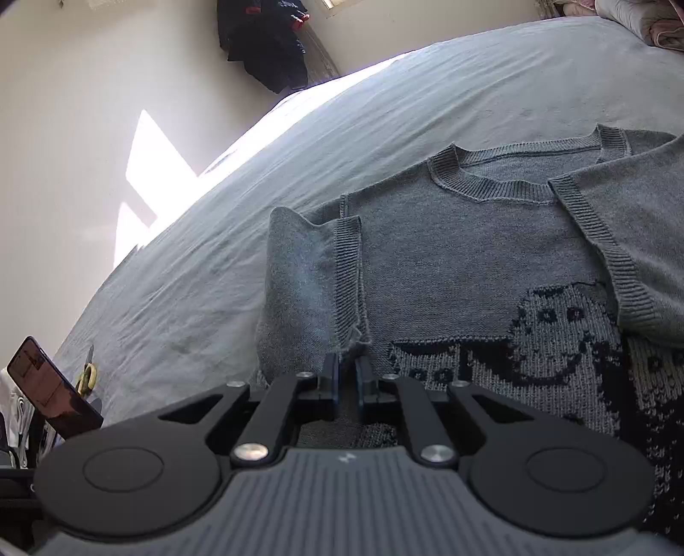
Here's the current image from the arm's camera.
The 3D distance between point [250, 94] and point [311, 125] comes to 64.6 in.
Seen from the camera, point [250, 94] lies at a depth of 74.7 in.
Measured in 3D, the distance from point [392, 485] to point [446, 368] is 4.1 in.
For point [311, 125] versus point [392, 485], the deeper object is point [311, 125].
From the viewpoint of this photo, point [91, 208] is 45.7 in away.
